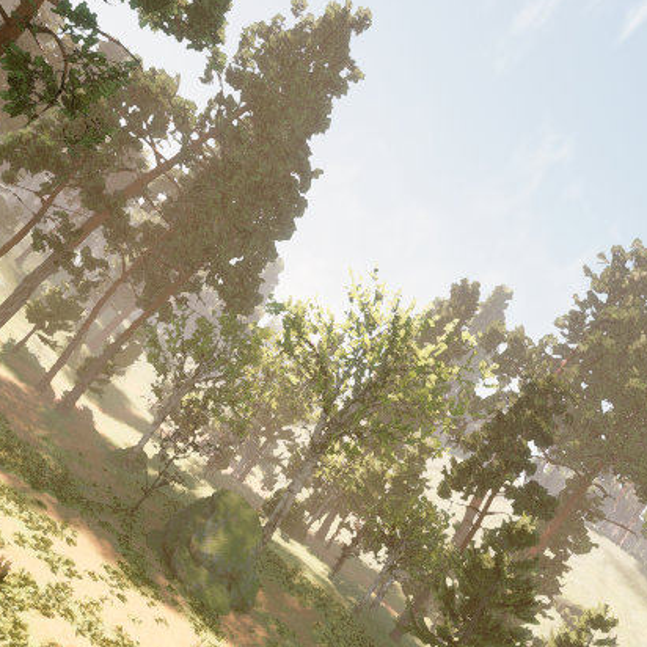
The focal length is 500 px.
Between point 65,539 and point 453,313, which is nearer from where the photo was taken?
point 65,539

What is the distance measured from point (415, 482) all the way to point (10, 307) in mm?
37213

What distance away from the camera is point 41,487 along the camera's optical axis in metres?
25.1

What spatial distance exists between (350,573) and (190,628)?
35225 mm

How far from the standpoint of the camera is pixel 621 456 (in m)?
49.3

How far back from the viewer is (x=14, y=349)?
150 ft

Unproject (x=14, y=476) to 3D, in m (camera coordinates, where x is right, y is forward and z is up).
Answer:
(-14.68, 24.25, -7.46)

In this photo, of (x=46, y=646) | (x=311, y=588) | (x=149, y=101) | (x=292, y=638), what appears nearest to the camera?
(x=46, y=646)

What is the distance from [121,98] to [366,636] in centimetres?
4314

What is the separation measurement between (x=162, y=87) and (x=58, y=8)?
2079cm

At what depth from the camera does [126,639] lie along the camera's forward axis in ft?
55.7

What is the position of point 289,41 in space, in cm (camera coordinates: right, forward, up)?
(-268, 4704, 2393)

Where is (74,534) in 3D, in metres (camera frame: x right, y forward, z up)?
(-11.12, 22.28, -9.58)

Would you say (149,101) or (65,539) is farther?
(149,101)

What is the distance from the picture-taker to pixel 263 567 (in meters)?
33.1

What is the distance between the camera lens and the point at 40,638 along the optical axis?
1432 centimetres

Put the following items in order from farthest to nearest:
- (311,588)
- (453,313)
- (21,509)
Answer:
(453,313) > (311,588) > (21,509)

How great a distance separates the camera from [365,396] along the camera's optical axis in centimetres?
3761

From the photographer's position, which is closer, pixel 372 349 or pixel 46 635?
pixel 46 635

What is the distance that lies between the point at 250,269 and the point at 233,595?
25.4m

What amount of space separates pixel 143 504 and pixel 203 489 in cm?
1017

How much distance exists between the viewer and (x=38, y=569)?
58.3 feet

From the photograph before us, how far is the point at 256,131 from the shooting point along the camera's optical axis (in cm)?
4533
